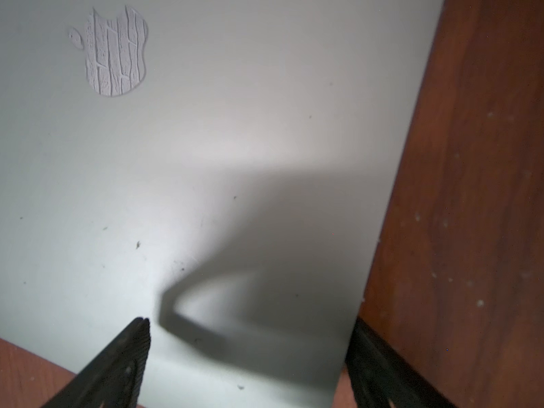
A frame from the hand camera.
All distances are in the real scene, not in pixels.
The segment joining the spot at x=192, y=355 and the spot at x=502, y=119 has a length of 14.1 centimetres.
The segment joining the spot at x=242, y=198 and the spot at x=61, y=107 has a length of 9.5 centimetres.
The segment joining the spot at x=90, y=296 and the spot at x=5, y=146 has a length of 8.5 centimetres.
Looking at the spot at x=90, y=296 and the spot at x=242, y=198, the one further back is the spot at x=90, y=296.
